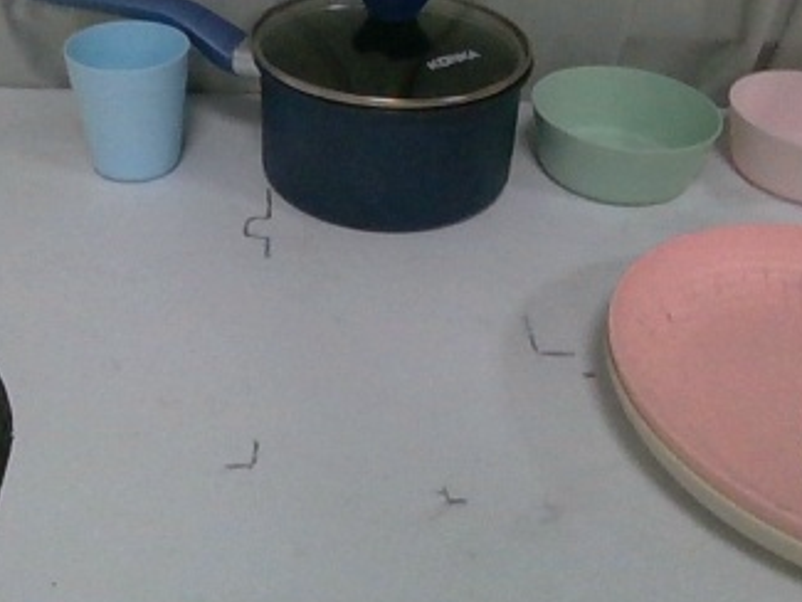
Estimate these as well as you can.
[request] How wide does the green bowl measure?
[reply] Just about 0.116 m.
